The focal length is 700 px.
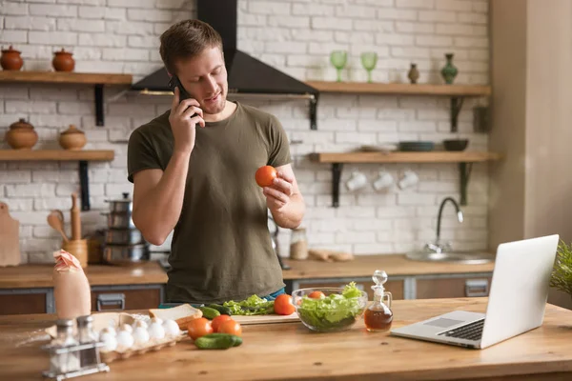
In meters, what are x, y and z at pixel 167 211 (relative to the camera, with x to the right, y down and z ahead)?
(-0.39, 0.07, 2.30)

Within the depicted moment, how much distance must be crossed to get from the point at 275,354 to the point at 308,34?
3.01 metres

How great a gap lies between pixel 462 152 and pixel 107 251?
2.26 metres

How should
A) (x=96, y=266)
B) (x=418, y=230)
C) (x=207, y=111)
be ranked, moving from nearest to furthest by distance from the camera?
(x=207, y=111), (x=96, y=266), (x=418, y=230)

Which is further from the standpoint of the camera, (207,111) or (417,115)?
(417,115)

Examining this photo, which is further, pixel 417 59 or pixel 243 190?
pixel 417 59

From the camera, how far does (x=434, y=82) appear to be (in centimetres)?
465

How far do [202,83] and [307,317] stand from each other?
88 cm

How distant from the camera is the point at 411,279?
12.8 ft

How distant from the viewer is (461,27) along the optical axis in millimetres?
4688

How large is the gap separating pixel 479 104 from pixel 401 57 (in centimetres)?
64

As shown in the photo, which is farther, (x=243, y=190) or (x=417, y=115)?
(x=417, y=115)

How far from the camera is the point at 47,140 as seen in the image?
13.5ft

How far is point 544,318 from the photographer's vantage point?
7.32ft

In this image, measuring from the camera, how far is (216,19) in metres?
4.06

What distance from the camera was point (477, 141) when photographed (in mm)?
4754

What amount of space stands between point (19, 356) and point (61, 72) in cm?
245

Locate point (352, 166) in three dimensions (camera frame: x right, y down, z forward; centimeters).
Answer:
(43, -16, 455)

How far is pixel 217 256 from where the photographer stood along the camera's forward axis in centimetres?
242

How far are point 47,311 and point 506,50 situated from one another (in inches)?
124

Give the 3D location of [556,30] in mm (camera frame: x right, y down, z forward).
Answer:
(1612, -953, 4203)

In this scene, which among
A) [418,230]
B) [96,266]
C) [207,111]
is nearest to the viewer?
[207,111]

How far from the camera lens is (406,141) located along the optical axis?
4543mm
